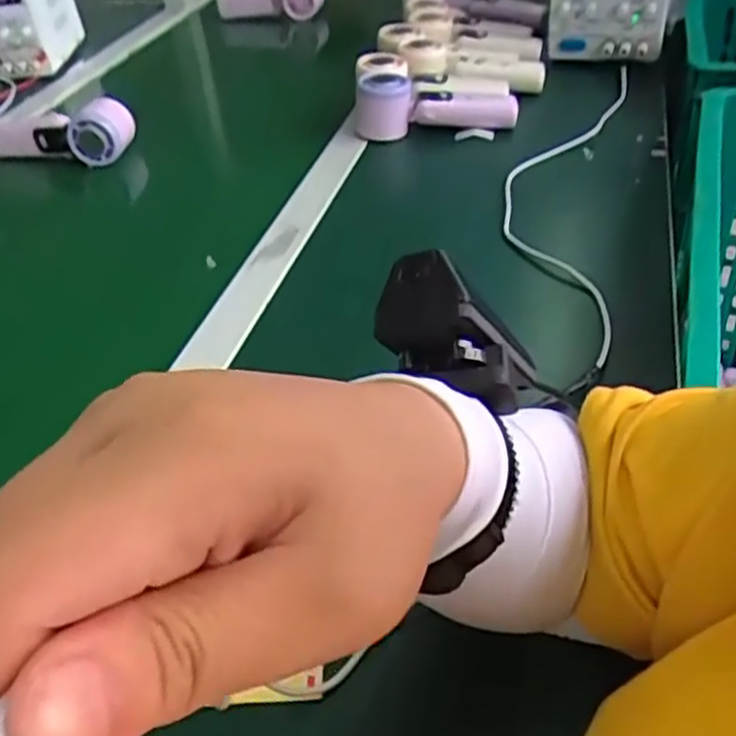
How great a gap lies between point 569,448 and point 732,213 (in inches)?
21.95

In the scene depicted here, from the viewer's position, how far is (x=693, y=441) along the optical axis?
261 mm

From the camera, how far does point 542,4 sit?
1008 mm

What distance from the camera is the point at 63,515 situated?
0.381 ft

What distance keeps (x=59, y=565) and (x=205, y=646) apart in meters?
0.026

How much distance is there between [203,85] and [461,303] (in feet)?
4.873

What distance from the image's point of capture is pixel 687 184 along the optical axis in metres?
0.771

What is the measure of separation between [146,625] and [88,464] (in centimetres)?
2.8

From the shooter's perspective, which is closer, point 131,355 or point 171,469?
point 171,469

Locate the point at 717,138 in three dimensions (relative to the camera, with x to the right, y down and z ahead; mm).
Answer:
(320, -210, 691)

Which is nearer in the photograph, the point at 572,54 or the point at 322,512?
the point at 322,512

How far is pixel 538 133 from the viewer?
30.71 inches

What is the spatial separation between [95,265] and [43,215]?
0.082 m

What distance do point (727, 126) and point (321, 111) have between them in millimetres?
574

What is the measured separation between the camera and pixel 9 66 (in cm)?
106.9

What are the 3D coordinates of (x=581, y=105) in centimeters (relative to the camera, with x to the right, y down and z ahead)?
(22.8, -28.1, 80.6)

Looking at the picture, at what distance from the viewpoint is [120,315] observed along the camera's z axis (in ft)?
3.178

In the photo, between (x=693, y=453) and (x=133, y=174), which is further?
(x=133, y=174)

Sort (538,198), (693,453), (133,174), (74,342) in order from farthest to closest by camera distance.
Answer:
(74,342) → (133,174) → (538,198) → (693,453)

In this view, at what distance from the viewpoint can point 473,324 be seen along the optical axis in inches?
9.07

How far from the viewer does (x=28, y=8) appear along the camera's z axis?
3.437 feet

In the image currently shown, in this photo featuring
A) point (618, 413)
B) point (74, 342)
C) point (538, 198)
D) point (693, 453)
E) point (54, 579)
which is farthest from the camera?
point (74, 342)

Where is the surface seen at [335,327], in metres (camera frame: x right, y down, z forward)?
(-0.035, -0.044, 0.805)
